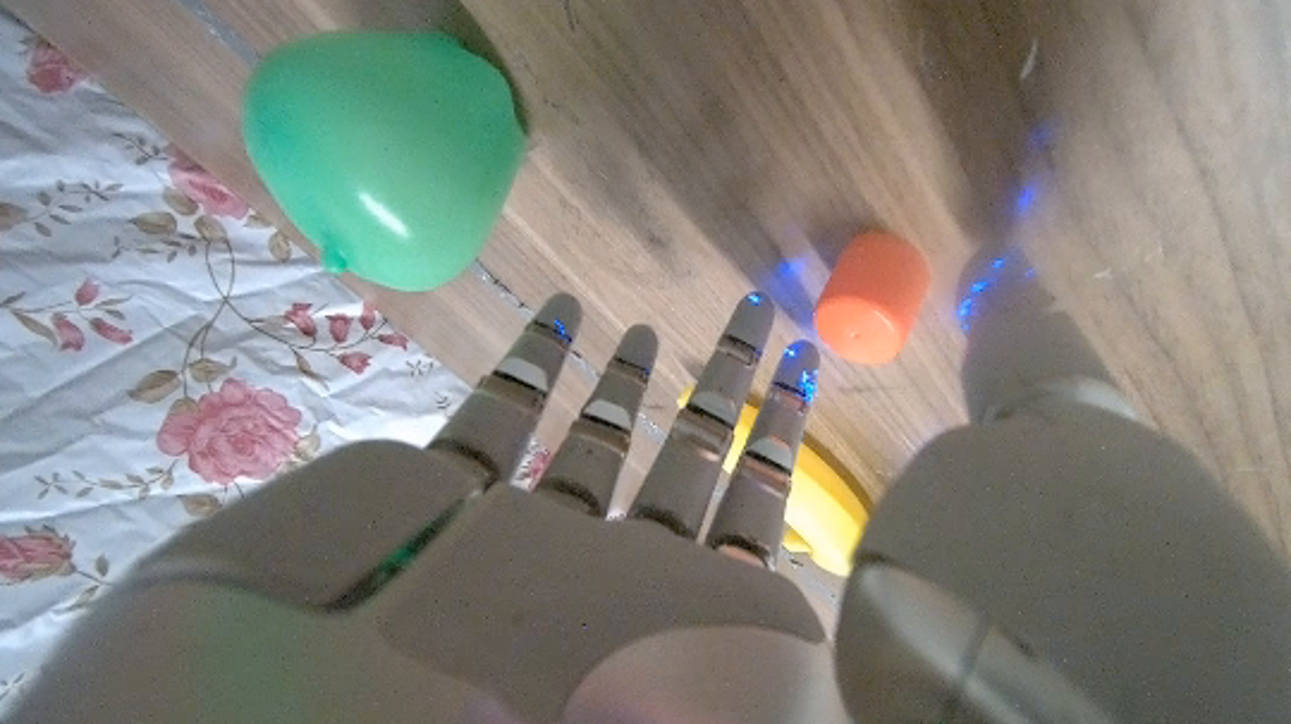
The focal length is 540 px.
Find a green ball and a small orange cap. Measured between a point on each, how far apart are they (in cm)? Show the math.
Green ball: at (388, 151), depth ≈ 14.8 cm
Small orange cap: at (869, 299), depth ≈ 14.2 cm
Difference across the image ≈ 13.6 cm
Depth difference = 14.8 - 14.2 = 0.6 cm
Distance = sqrt(difference across the image^2 + depth difference^2) = sqrt(13.6^2 + 0.6^2) = 13.6 cm
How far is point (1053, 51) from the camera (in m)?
0.102
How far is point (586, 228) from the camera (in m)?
0.224
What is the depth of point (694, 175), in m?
0.171
